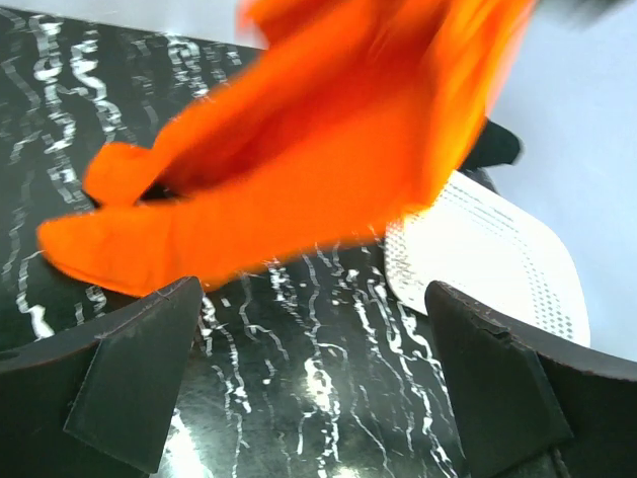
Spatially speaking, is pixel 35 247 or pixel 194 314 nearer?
pixel 194 314

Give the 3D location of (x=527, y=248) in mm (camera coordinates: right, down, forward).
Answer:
(406, 19, 762)

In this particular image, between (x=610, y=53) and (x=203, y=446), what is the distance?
88.6 centimetres

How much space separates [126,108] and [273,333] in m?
0.33

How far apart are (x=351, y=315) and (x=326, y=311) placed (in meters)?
0.04

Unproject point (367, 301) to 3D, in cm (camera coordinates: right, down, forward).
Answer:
(6.5, 8.4, 53.1)

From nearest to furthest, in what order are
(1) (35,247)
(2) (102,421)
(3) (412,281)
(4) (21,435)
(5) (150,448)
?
(4) (21,435)
(2) (102,421)
(5) (150,448)
(1) (35,247)
(3) (412,281)

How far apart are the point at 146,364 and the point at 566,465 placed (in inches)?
3.82

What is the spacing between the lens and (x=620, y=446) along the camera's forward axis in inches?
2.28

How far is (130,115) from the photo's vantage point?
48.0 centimetres

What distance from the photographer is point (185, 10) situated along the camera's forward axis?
1.817 ft

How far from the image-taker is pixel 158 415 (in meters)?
0.11

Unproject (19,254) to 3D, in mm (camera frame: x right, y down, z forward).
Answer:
(-273, 14, 357)

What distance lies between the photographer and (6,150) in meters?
0.39

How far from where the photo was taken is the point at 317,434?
41.7 cm

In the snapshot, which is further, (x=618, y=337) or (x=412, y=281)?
(x=618, y=337)

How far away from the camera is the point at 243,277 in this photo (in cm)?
45.7

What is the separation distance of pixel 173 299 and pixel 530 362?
0.325 feet

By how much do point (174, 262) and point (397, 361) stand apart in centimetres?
31.1

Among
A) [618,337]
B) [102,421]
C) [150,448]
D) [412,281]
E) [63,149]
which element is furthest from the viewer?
[618,337]

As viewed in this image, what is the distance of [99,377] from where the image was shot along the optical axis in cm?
8.2

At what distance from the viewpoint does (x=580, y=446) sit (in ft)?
0.21

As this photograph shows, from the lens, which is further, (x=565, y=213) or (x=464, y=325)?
(x=565, y=213)
